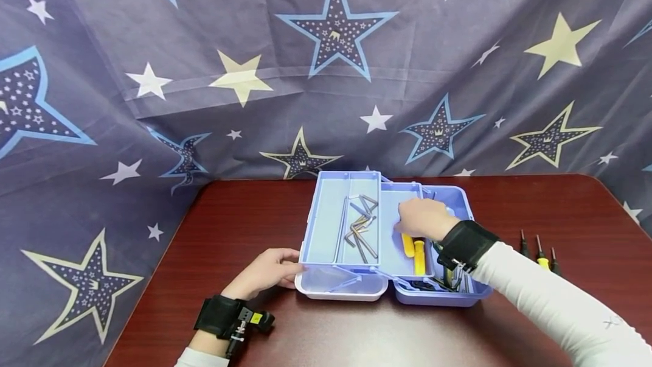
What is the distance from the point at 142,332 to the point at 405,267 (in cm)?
45.9

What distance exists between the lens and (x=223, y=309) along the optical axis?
16.64 inches

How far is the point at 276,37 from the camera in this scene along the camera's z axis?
0.548m

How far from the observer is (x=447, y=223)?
0.404 m

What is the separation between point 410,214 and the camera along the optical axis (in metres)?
0.451

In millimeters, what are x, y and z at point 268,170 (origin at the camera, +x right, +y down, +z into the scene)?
(-142, -36, 766)

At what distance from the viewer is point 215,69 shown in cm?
57.6

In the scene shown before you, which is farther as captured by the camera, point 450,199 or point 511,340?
point 450,199

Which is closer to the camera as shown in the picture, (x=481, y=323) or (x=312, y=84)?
(x=481, y=323)

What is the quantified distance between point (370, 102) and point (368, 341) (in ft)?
1.562

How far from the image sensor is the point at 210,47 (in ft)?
1.801

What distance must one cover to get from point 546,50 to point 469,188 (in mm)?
346

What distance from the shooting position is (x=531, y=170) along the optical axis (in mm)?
708

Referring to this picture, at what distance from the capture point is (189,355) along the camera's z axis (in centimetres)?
39.9

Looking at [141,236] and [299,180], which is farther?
[299,180]

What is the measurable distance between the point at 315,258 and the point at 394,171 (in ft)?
1.196

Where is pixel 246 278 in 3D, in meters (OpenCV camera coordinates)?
(-0.120, 0.160, 0.455)

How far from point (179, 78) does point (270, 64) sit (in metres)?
0.163

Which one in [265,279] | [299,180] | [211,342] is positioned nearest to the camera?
[211,342]

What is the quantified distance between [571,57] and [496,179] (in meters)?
0.331

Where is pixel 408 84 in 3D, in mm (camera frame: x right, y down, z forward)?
(151, -202, 546)

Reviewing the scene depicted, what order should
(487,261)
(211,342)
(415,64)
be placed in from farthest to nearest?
1. (415,64)
2. (211,342)
3. (487,261)

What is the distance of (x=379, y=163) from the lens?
0.721 metres
